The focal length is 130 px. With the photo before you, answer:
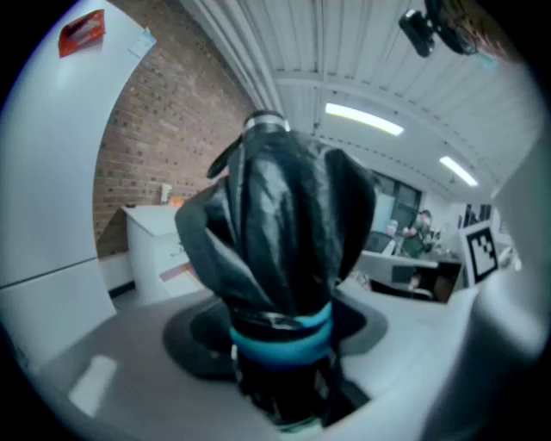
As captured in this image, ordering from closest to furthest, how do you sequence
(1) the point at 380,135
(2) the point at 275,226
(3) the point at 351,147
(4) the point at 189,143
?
(2) the point at 275,226 < (4) the point at 189,143 < (1) the point at 380,135 < (3) the point at 351,147

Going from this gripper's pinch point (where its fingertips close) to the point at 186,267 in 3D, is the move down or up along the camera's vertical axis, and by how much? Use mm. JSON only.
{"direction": "down", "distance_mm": 296}

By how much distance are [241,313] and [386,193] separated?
435.1cm

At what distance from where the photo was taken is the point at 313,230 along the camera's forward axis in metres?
0.06

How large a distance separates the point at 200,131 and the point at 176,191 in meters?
0.67

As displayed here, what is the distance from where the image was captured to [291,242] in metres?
0.07

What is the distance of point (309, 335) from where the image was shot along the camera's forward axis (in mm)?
62

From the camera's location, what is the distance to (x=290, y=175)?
66 mm

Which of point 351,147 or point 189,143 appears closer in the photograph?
point 189,143

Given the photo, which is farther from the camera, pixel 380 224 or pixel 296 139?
pixel 380 224

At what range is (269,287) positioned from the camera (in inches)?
2.53

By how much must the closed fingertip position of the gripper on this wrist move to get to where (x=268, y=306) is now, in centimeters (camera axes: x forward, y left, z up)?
(-4.5, 1.3, 0.5)

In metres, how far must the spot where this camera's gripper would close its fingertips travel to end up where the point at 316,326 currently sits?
0.05

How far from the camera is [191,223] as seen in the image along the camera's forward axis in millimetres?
65

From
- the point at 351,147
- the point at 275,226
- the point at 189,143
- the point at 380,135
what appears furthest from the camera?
the point at 351,147

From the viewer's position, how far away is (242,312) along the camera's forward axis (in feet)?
0.22

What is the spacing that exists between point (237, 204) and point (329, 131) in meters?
3.42

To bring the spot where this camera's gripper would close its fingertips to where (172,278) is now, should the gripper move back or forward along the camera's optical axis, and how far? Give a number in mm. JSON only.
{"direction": "forward", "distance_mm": 604}

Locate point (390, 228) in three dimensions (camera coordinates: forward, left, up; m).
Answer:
(2.559, -2.772, -0.209)

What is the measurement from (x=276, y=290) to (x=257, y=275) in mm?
13

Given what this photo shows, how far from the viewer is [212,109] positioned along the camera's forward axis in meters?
1.08

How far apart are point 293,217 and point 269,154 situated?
0.04 meters

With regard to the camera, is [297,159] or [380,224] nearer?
[297,159]

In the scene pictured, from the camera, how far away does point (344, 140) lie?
269.4 cm

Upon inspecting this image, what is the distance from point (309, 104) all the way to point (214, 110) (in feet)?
5.60

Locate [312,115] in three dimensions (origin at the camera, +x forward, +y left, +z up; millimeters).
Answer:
(2152, -718, 2103)

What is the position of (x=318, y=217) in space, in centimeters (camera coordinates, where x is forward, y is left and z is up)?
(6.3, -2.1, 0.1)
